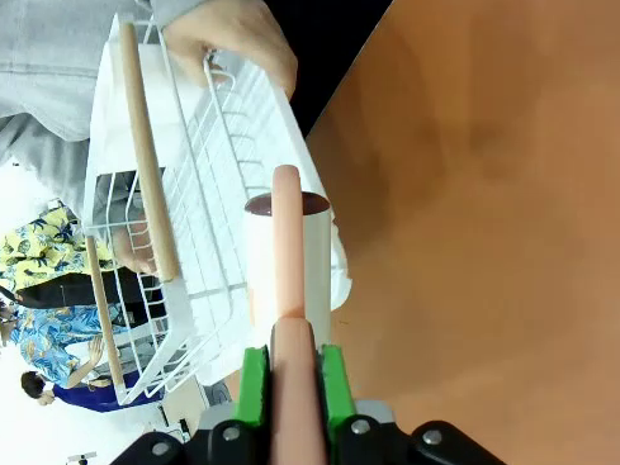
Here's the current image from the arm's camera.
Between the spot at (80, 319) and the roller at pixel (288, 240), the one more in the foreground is the roller at pixel (288, 240).
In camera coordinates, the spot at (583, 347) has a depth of 31 cm.
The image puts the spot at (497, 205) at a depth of 37 cm.
